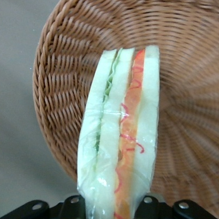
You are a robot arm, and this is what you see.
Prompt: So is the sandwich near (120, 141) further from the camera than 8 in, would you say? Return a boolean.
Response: false

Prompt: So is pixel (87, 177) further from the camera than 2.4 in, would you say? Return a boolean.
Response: true

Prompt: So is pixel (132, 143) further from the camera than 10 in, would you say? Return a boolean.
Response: false

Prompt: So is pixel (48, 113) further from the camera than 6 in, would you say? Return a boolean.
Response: true

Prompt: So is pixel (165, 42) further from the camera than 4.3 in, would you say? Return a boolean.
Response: true

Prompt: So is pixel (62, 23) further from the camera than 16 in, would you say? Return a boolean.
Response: false

